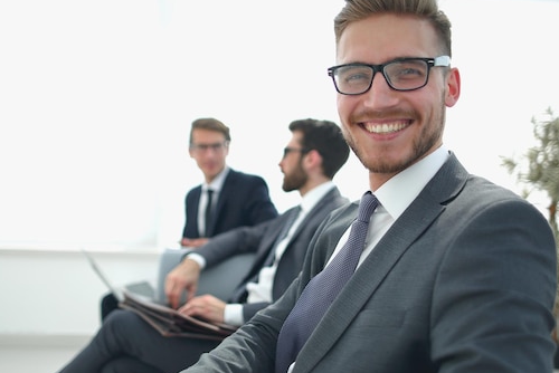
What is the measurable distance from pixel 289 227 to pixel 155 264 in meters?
2.16

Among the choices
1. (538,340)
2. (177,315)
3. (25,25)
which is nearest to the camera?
(538,340)

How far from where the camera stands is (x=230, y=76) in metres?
5.17

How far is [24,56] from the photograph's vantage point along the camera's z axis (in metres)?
5.04

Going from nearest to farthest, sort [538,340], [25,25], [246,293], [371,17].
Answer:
[538,340]
[371,17]
[246,293]
[25,25]

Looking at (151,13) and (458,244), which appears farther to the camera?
(151,13)

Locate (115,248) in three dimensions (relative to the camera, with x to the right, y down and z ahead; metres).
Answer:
(-1.32, 0.50, 5.12)

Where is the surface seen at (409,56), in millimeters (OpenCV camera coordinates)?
(253, -254, 1263)

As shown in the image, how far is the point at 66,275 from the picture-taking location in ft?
16.3

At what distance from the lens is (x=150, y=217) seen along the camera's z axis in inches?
204

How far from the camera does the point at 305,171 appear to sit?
3.12 metres

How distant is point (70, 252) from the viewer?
4950mm

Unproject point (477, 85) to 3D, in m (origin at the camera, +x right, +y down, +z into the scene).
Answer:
(1.59, -0.81, 5.21)

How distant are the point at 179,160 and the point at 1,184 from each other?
1.45 m

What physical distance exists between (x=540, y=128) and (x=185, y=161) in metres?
2.64

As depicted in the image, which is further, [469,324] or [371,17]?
[371,17]

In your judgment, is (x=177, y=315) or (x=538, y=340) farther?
(x=177, y=315)

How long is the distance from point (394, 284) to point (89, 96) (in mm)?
4410

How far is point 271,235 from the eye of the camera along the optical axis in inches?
129

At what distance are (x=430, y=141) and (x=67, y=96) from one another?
430cm

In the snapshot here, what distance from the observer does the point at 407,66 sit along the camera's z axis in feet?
4.17

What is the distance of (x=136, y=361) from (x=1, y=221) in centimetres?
293

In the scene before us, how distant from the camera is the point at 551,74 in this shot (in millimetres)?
5221
